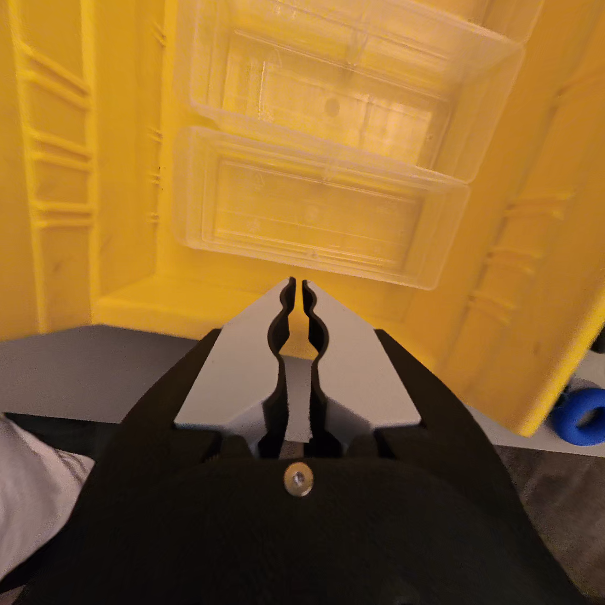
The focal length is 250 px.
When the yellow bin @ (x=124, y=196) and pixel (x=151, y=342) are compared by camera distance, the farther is pixel (x=151, y=342).
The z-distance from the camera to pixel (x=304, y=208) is 16.5 centimeters.
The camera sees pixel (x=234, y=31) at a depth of 13.5 centimeters.
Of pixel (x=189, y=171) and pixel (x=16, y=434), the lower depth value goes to pixel (x=189, y=171).
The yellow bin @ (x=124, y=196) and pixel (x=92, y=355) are 13.9 centimeters apart.
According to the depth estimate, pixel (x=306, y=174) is 15.9 centimeters from the camera.
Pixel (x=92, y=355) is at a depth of 20.0 centimeters.
